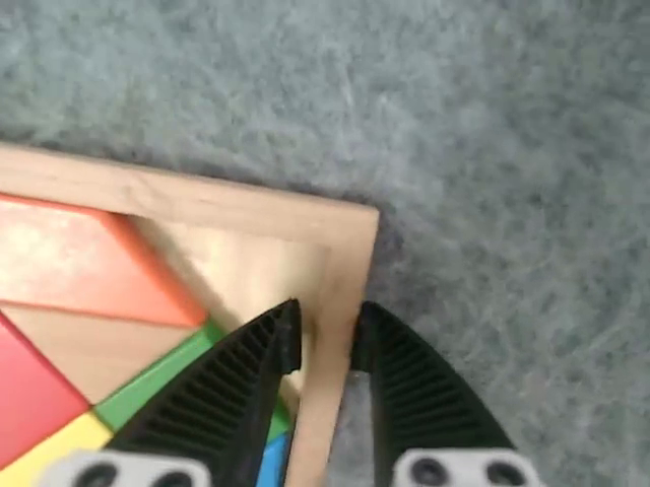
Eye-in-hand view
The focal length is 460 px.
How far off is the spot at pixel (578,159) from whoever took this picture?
4.8 in
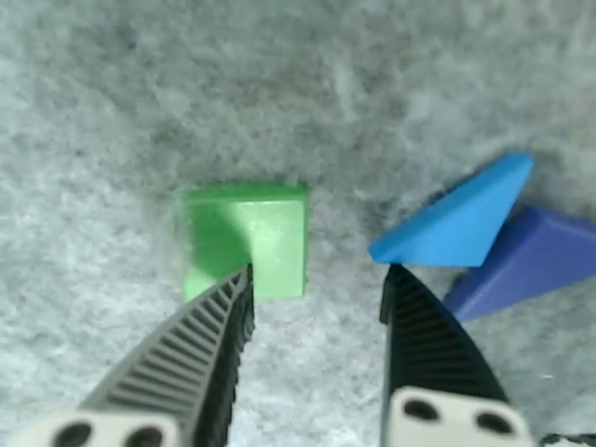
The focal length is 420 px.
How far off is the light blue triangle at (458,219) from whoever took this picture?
4.3 in
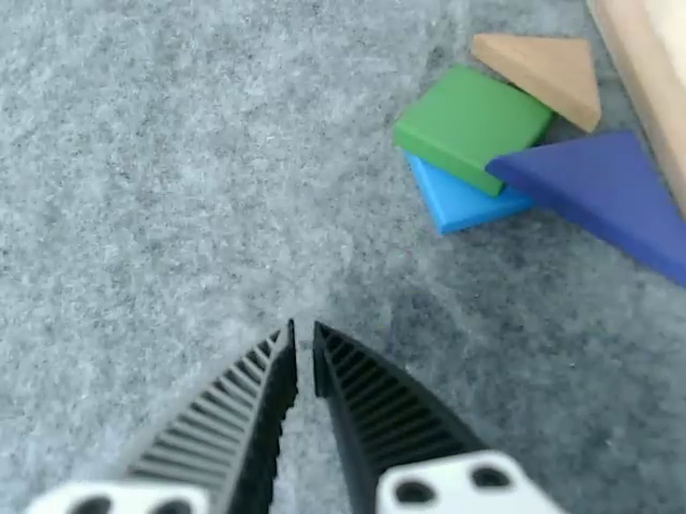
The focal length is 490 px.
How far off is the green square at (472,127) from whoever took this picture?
5.3 in
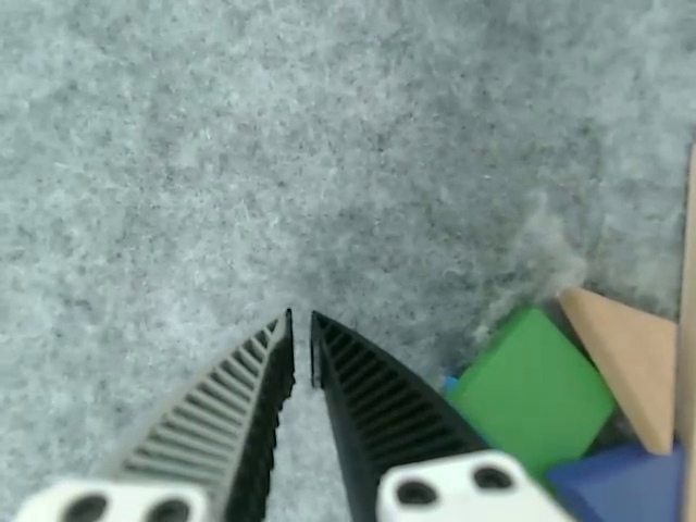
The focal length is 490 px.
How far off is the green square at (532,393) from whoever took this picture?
4.8 in
